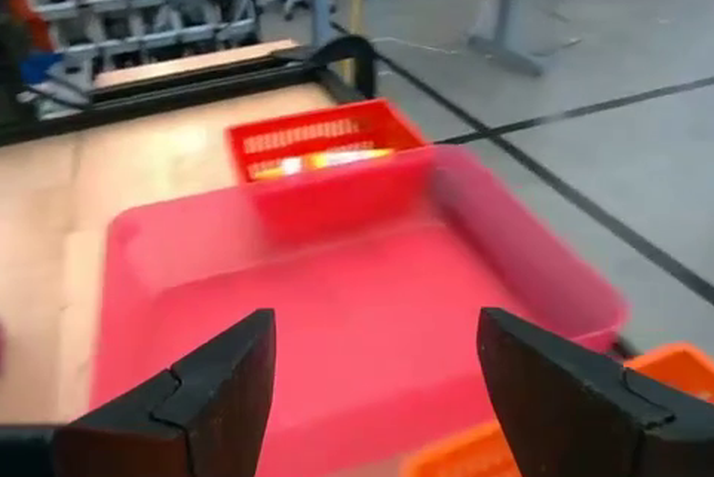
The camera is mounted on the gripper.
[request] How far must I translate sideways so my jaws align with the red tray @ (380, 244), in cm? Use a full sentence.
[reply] The lateral offset of the red tray @ (380, 244) from the gripper fingertips is 2.9 centimeters to the right.
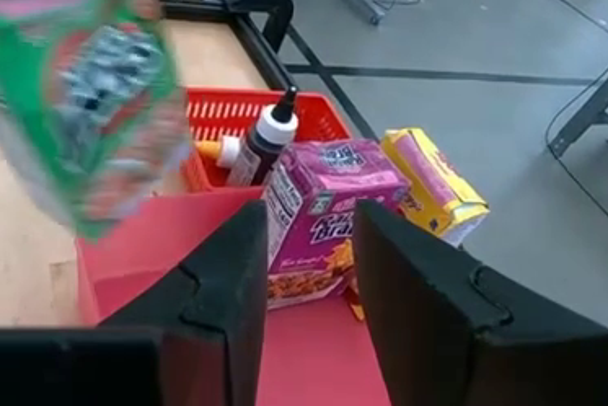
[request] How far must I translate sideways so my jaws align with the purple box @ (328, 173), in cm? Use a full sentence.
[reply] The lateral offset of the purple box @ (328, 173) from the gripper fingertips is 3.0 centimeters to the right.
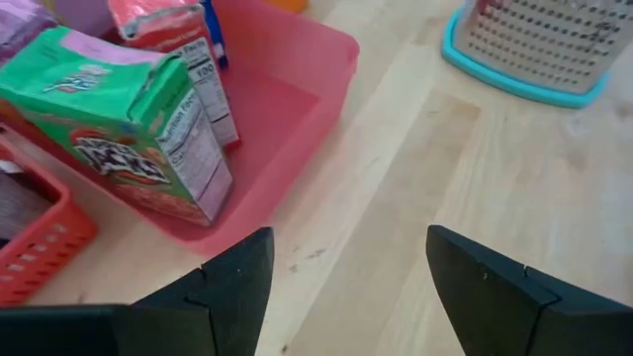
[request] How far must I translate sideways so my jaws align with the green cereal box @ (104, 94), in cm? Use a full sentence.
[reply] The lateral offset of the green cereal box @ (104, 94) from the gripper fingertips is 10.0 centimeters to the left.
